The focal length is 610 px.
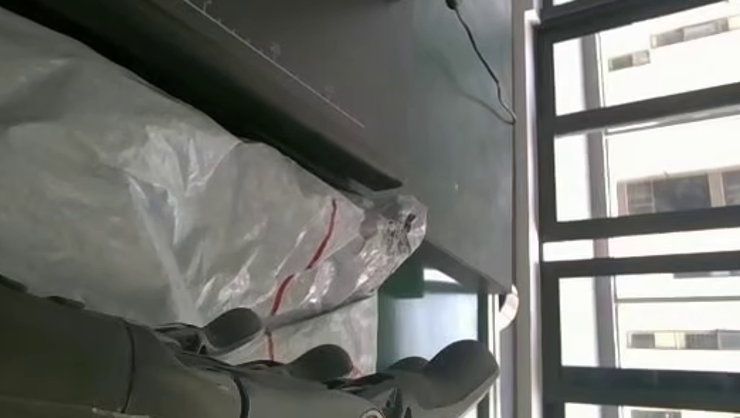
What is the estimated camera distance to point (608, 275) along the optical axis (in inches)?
100.52

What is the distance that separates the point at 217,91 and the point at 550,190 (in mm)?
2355

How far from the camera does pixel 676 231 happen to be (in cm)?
248.1

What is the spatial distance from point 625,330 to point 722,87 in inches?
41.20

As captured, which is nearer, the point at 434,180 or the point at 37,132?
the point at 37,132

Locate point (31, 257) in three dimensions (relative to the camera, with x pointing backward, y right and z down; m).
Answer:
(-0.219, -0.126, 0.018)

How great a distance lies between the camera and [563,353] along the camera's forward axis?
2.473 m

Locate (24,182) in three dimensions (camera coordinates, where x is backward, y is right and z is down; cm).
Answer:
(-21.5, -12.7, -1.0)

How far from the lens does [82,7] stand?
8.99 inches

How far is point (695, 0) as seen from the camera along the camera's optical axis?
2.418m

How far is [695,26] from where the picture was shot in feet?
8.603

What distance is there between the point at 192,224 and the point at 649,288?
254.8 cm

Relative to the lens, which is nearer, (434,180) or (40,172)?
(40,172)

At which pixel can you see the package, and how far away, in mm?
[98,197], 235 mm

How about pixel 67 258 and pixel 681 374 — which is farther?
pixel 681 374

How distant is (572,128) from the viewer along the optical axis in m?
2.614

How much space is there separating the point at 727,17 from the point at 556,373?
1606 mm

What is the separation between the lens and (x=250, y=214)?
11.99 inches
